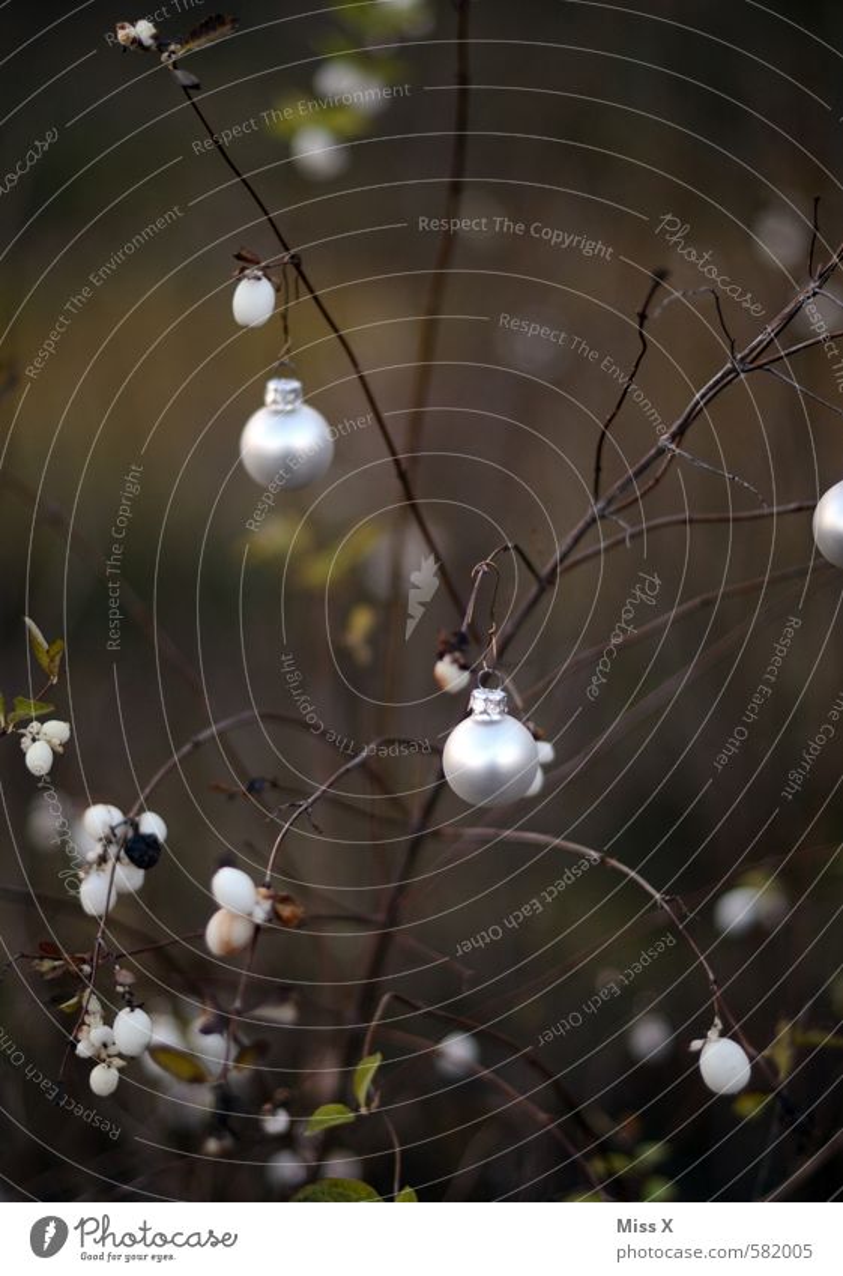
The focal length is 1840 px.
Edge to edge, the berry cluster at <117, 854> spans 2.0 cm.
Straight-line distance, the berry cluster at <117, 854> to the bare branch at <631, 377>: 17.2 cm.
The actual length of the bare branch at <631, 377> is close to 6.0 cm.
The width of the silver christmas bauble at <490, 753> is 2.2 cm.
